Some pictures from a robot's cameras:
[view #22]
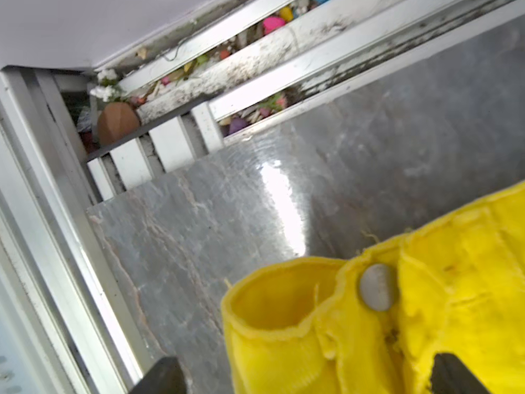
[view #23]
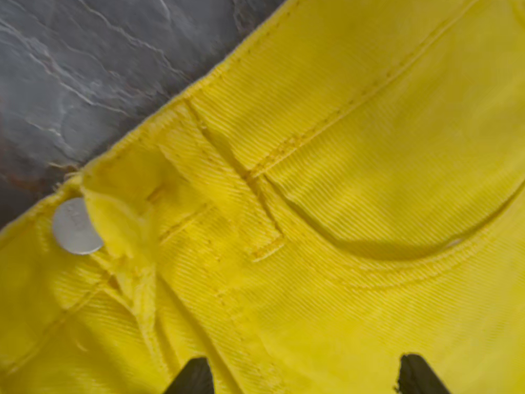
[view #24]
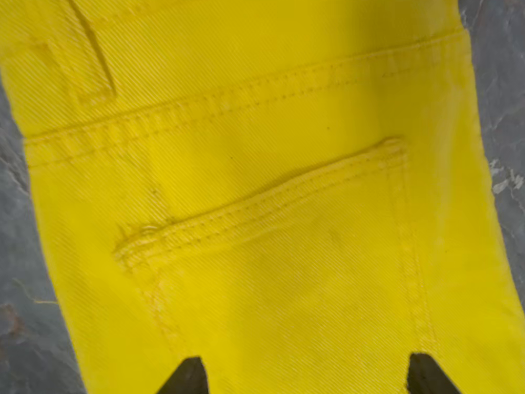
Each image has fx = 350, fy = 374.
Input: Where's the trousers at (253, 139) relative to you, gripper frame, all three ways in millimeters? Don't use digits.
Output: Eighteen millimetres left / thirty-three millimetres up / eighty millimetres forward
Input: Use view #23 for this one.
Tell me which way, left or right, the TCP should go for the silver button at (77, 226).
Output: Left
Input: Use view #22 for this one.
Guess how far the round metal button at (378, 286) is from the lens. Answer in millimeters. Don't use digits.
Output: One hundred thirty-two millimetres
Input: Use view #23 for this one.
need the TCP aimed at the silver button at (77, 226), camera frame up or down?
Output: Up
